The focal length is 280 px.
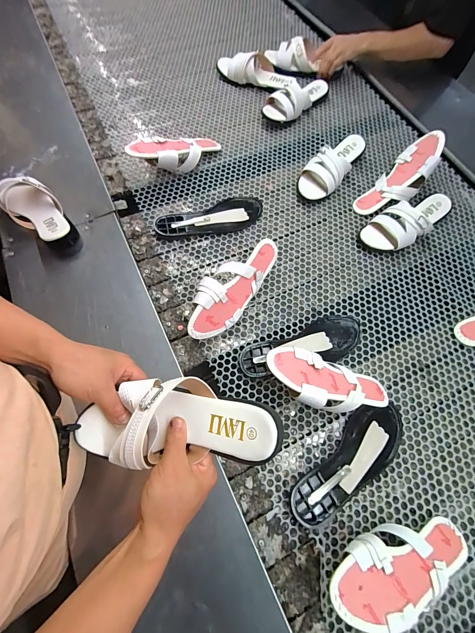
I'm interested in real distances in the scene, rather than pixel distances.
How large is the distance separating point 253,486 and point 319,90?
1019 millimetres

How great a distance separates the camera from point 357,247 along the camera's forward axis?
25.46 inches

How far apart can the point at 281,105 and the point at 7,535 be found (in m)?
0.998

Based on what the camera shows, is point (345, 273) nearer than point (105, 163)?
Yes

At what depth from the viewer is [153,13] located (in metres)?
0.978

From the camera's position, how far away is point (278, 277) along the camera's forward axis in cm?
61.8

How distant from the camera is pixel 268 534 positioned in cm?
43.7

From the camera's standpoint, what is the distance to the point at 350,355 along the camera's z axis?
562 mm

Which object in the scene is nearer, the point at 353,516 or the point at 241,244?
the point at 353,516

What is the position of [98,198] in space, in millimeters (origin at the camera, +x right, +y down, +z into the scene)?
(-315, -268, 639)

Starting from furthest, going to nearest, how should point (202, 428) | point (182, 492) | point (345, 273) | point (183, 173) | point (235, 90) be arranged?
point (235, 90), point (183, 173), point (345, 273), point (202, 428), point (182, 492)

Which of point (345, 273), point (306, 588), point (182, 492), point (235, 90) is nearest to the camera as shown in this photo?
point (182, 492)

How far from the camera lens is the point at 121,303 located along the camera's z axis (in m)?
0.546

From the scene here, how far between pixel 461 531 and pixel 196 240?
0.708 m

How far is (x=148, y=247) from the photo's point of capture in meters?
0.624

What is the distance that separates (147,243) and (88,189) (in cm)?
19.3

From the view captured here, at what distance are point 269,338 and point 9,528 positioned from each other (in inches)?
17.32

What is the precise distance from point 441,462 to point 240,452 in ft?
1.343

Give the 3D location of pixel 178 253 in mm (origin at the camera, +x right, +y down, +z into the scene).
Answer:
(-132, -141, 623)

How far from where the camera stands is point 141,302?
1.786 ft

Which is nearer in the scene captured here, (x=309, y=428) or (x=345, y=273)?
(x=309, y=428)

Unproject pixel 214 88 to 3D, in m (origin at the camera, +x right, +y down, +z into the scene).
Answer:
(-0.075, -0.726, 0.895)

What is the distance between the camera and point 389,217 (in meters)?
0.635
